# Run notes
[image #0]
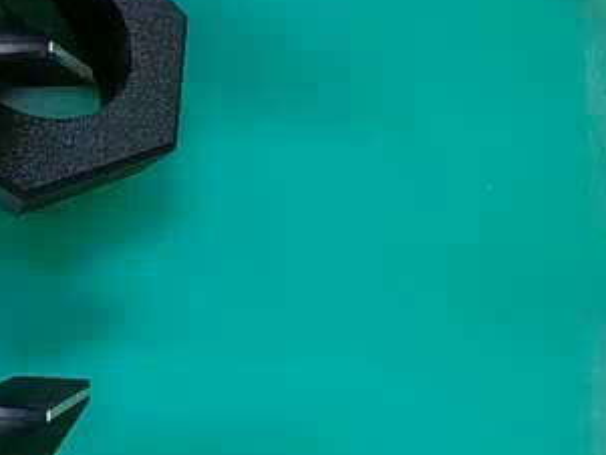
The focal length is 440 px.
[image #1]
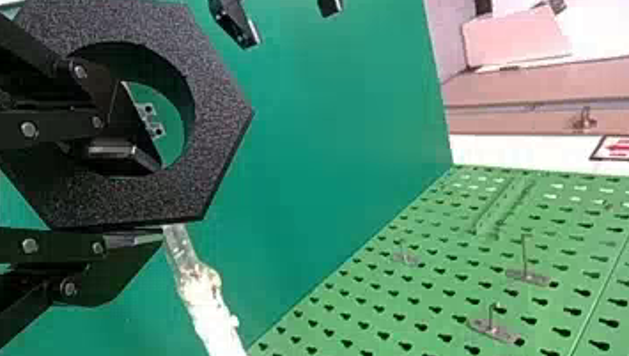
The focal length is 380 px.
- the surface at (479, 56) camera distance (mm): 2673
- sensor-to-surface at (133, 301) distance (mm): 626
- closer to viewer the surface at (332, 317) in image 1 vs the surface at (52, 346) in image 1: surface at (52, 346) in image 1
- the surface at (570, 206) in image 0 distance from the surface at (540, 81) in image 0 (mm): 152
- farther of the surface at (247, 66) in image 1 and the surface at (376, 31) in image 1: surface at (376, 31) in image 1
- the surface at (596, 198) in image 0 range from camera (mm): 528
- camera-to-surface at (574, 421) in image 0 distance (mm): 492
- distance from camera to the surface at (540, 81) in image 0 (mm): 518
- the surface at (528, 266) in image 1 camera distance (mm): 733
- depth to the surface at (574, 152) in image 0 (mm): 523
